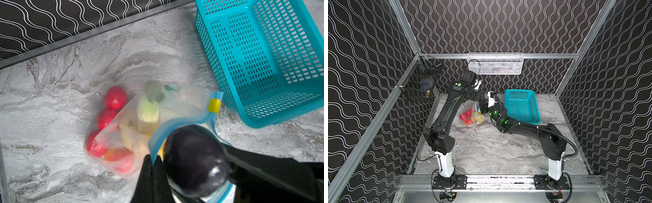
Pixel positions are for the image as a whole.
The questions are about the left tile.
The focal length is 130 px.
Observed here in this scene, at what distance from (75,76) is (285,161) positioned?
44.9cm

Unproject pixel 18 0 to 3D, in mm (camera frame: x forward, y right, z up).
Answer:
(255, -324, 212)

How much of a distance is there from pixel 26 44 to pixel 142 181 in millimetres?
537

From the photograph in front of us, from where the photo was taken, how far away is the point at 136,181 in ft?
1.196

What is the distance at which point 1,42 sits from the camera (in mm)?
321

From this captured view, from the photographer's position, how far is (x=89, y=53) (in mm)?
377

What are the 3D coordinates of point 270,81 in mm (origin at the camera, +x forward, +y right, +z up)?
(418, 334, 59)

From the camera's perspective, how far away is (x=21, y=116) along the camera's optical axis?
1.143 feet

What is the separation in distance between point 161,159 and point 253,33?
515mm

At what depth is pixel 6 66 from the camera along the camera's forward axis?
1.206 ft

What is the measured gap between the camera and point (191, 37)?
0.410m

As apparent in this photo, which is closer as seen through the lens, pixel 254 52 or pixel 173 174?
pixel 173 174

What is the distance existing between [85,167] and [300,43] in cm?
65.2

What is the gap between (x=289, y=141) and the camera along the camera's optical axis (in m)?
0.412

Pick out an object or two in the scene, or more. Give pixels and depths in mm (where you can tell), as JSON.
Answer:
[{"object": "yellow slider", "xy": [213, 105]}, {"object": "light-blue zipper", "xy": [172, 123]}, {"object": "eggplant", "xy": [195, 159], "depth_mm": 78}, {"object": "zip-top bag", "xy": [184, 100]}]

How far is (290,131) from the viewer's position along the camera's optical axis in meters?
0.414

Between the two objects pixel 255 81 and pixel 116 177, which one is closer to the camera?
pixel 116 177

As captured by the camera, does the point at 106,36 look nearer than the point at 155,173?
No
